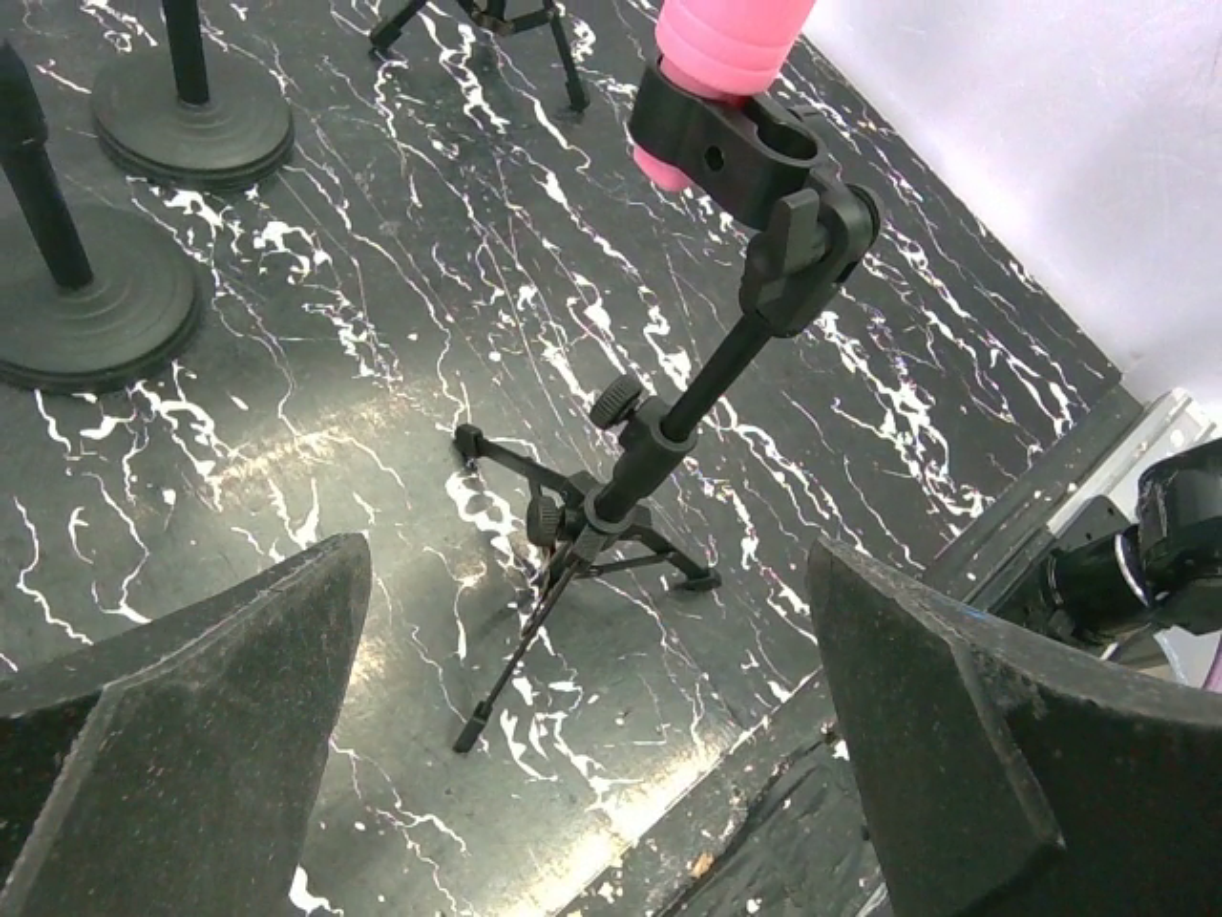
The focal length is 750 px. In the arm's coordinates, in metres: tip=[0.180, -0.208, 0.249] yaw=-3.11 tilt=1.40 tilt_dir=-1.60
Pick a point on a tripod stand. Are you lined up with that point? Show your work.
Tripod stand: pixel (757, 161)
Where the gripper would land if lowered vertically: (420, 743)
Error right in the image ~ 0.029 m
Error up in the image ~ 0.088 m
Image right, in the arm's axes = (cos(yaw), sin(yaw)) = (cos(-3.11), sin(-3.11)) = (-1.000, -0.032)
Image up, in the arm's axes = (-sin(yaw), cos(yaw)) = (0.032, -1.000)
Move = error right * image right + error up * image up = 0.029 * (-1.000, -0.032) + 0.088 * (0.032, -1.000) = (-0.026, -0.089) m
New position = tip + move = (0.180, -0.208) + (-0.026, -0.089) = (0.154, -0.297) m
Length of the move = sqrt((-0.026)**2 + (-0.089)**2) = 0.093 m
Lined up (within 0.02 m)? 0.093 >= 0.02, so no
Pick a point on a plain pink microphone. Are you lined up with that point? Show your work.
Plain pink microphone: pixel (722, 48)
Where the gripper would land if lowered vertically: (420, 743)
Error right in the image ~ 0.015 m
Error up in the image ~ 0.108 m
Image right, in the arm's axes = (cos(yaw), sin(yaw)) = (cos(-3.11), sin(-3.11)) = (-1.000, -0.032)
Image up, in the arm's axes = (-sin(yaw), cos(yaw)) = (0.032, -1.000)
Move = error right * image right + error up * image up = 0.015 * (-1.000, -0.032) + 0.108 * (0.032, -1.000) = (-0.012, -0.108) m
New position = tip + move = (0.180, -0.208) + (-0.012, -0.108) = (0.168, -0.316) m
Length of the move = sqrt((-0.012)**2 + (-0.108)**2) = 0.109 m
Lined up (within 0.02 m)? 0.109 >= 0.02, so no
